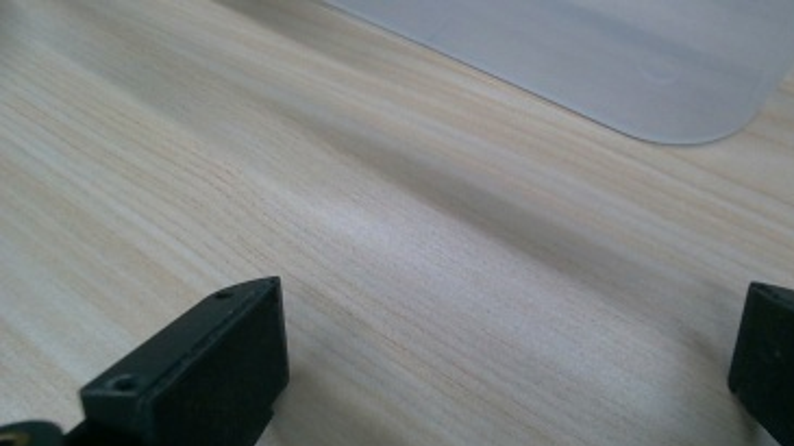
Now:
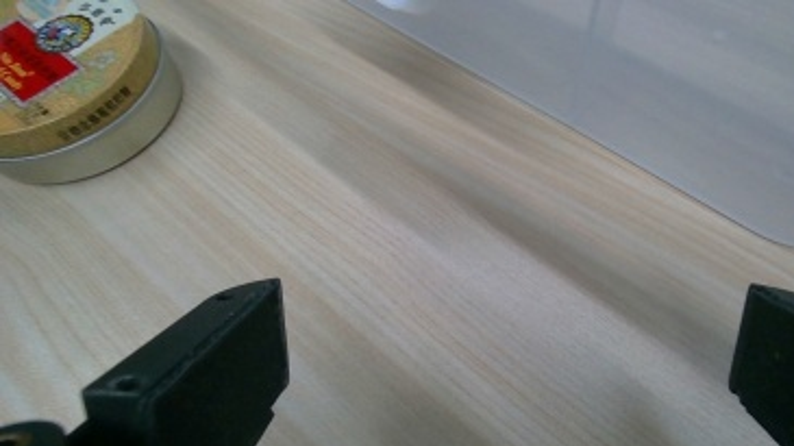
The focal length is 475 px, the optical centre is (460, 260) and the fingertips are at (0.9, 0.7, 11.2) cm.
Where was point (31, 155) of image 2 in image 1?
out of view
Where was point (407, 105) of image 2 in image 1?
[245, 36]
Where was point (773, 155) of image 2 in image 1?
[639, 58]
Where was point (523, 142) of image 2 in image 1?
[372, 64]
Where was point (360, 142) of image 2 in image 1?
[188, 77]
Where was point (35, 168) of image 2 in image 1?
out of view
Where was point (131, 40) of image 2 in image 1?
out of view
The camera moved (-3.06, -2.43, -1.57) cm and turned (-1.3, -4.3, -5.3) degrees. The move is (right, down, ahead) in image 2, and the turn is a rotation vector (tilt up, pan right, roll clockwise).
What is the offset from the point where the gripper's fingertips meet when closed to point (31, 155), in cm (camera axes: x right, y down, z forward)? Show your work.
Match in image 1: out of view, so can't triangulate
Depth by eye ≈ 14.0 cm
Right of the camera ≈ -12.8 cm
Down from the camera ≈ -3.1 cm
From the fingertips = (right, down, depth) − fingertips = (-12.8, -3.1, 14.0) − (0.9, 0.7, 11.2) = (-13.7, -3.8, 2.8) cm
Would closing now pinch that exact spot? no
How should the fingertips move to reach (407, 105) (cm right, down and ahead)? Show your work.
Match in image 1: (245, 36)
Lens distortion: small
With the camera's turn undone = (245, 36) rotated by (1.3, 4.3, 5.3) degrees = (306, 12)
Disparity in x = 306 − 407 = -101 px
Pixels from centre = 306 − 460 = -154 px
Depth = (focal length × move right − pixels from centre × move ahead) ÷ disparity = (475 × (-3.06) − (-154) × (-1.57)) ÷ (-101) = (-1453.5 − 241.78) ÷ (-101) = -1695.28 ÷ (-101) = 16.8 cm
Right of the camera = (x − centre x) × depth ÷ focal length = (407 − 460) × 16.8 ÷ 475 = -1.9 cm
Down from the camera = (y − centre y) × depth ÷ focal length = (105 − 260) × 16.8 ÷ 475 = -5.5 cm
From the fingertips = (right, down, depth) − fingertips = (-1.9, -5.5, 16.8) − (0.9, 0.7, 11.2) = (-2.8, -6.2, 5.6) cm
Would closing now pinch that exact spot? no
